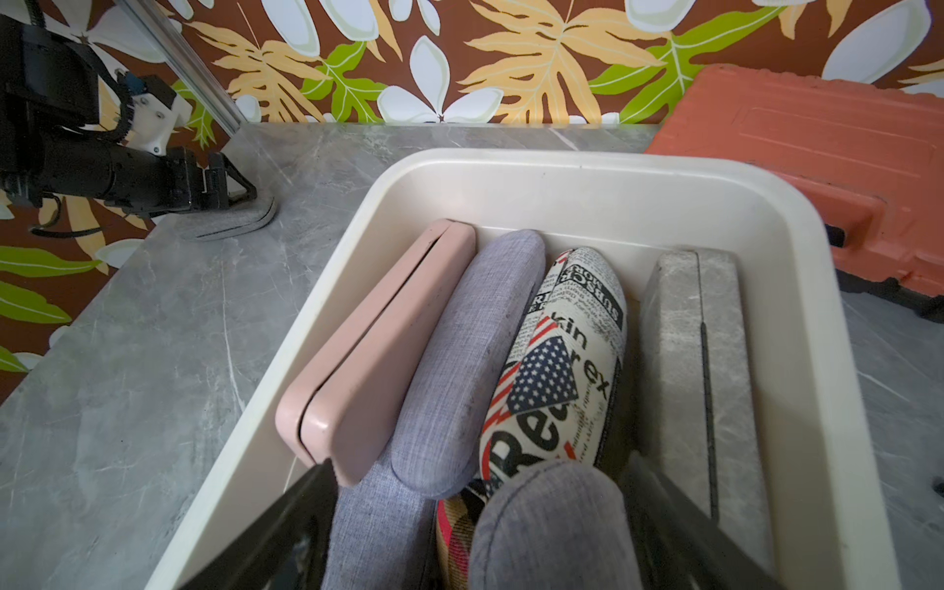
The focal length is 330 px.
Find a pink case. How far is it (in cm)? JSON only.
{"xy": [339, 425], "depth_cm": 14.0}
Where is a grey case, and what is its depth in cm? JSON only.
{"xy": [696, 404], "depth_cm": 13.9}
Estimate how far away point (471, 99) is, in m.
0.517
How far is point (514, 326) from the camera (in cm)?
18.0
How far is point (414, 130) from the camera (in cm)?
53.8
